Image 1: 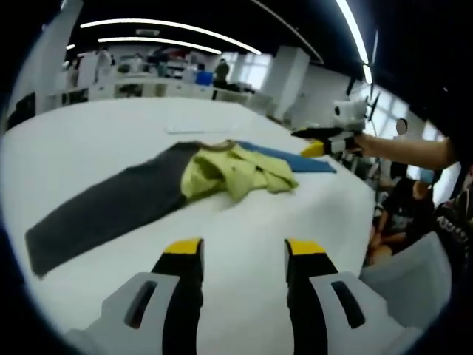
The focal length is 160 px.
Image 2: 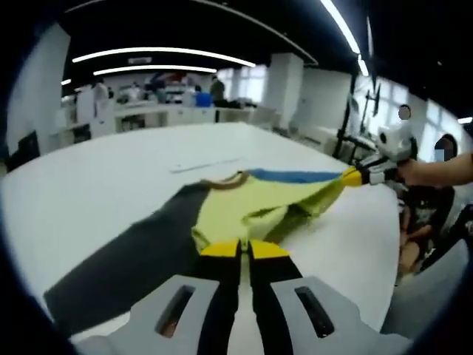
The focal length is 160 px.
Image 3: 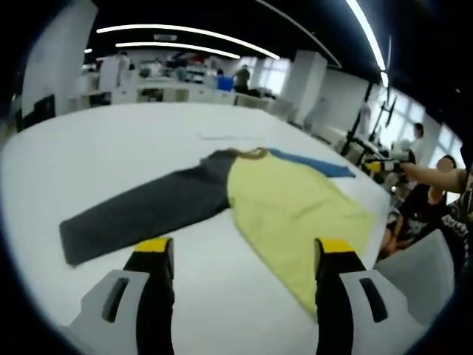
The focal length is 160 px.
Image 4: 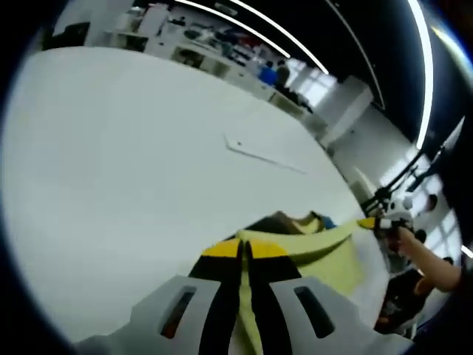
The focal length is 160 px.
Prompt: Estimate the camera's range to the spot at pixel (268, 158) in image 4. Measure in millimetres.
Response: 371

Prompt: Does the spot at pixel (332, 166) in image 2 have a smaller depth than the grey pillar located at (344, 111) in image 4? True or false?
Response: true

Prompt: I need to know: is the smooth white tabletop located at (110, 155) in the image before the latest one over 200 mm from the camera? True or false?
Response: true

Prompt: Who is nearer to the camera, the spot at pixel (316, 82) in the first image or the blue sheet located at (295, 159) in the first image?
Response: blue sheet located at (295, 159) in the first image

